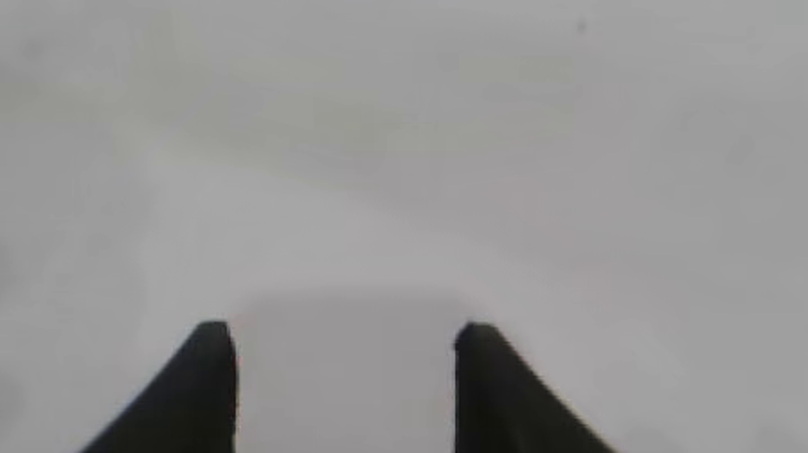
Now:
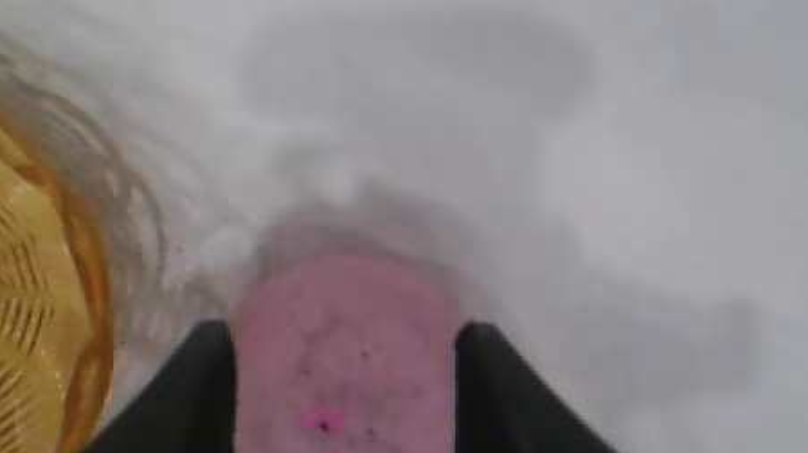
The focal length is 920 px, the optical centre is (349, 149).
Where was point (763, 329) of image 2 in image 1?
out of view
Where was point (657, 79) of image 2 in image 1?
hidden
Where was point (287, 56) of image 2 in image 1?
hidden
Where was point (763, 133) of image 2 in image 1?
out of view
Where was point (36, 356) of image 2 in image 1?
out of view
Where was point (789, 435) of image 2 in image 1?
out of view
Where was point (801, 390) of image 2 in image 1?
out of view
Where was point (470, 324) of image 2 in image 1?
on the gripper
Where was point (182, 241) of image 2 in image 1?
out of view
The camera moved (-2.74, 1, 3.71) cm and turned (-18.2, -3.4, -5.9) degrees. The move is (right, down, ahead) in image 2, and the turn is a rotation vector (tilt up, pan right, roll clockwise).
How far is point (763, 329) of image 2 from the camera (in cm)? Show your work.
Match in image 1: out of view, so can't triangulate
Depth ≈ 20.8 cm
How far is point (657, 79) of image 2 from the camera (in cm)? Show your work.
Match in image 1: hidden, so can't triangulate
Depth ≈ 21.0 cm
